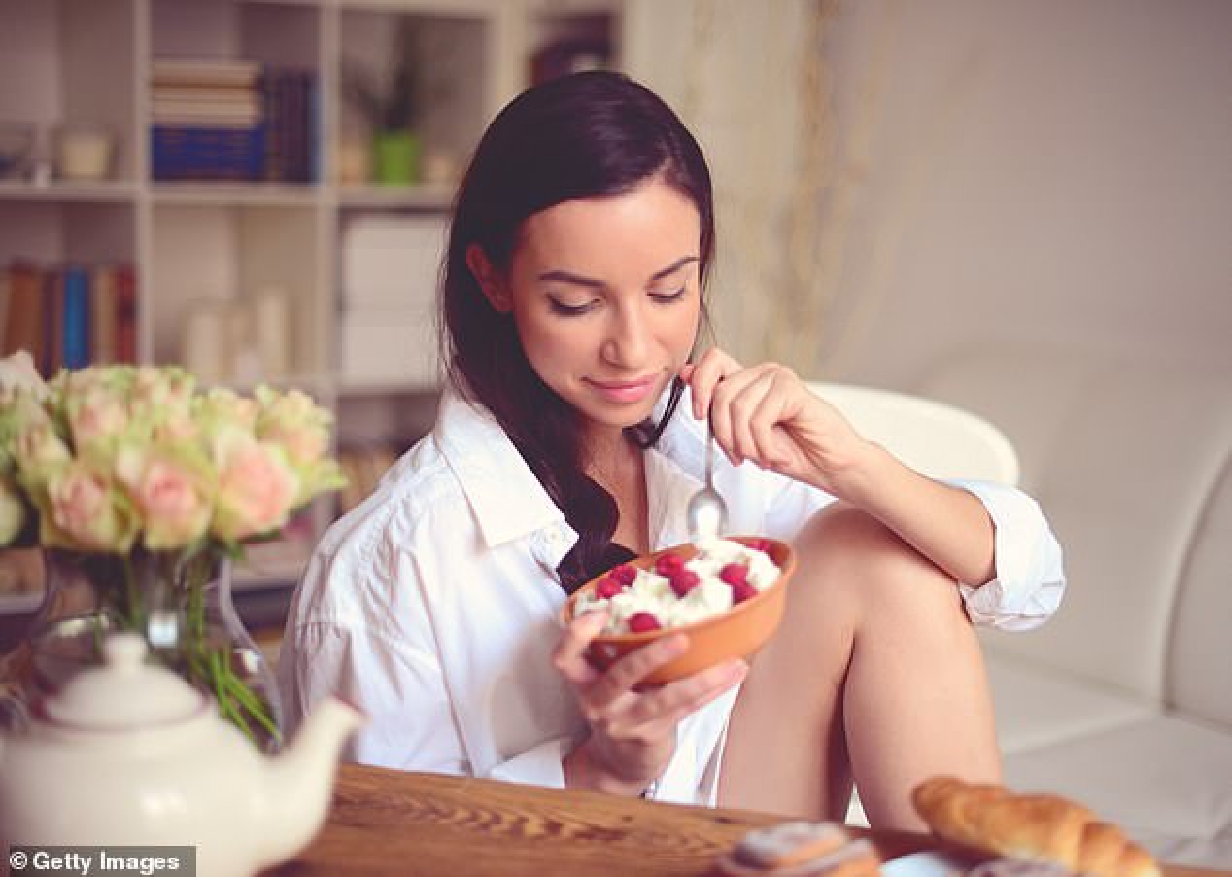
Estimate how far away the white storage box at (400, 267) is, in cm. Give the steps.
Edges: (342, 261), (440, 261)
Physical size ≈ 24.3 cm
Size in pixels = 440 - 342 = 98 px
Focal length ≈ 1450 px
Depth = focal length * physical size / size in pixels = 1450 * 24.3 / 98 = 359.5 cm
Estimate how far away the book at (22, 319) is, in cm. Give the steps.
Edges: (35, 265), (35, 361)
Physical size ≈ 21.0 cm
Size in pixels = 361 - 265 = 96 px
Depth = focal length * physical size / size in pixels = 1450 * 21.0 / 96 = 317.2 cm
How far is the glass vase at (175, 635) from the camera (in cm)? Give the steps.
Edges: (0, 664), (268, 664)
Physical size ≈ 16.1 cm
Size in pixels = 268 - 0 = 268 px
Depth = focal length * physical size / size in pixels = 1450 * 16.1 / 268 = 87.1 cm
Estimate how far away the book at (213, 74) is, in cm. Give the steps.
Edges: (151, 71), (260, 73)
Physical size ≈ 24.8 cm
Size in pixels = sqrt((260 - 151)^2 + (73 - 71)^2) = 109 px
Depth = focal length * physical size / size in pixels = 1450 * 24.8 / 109 = 329.9 cm
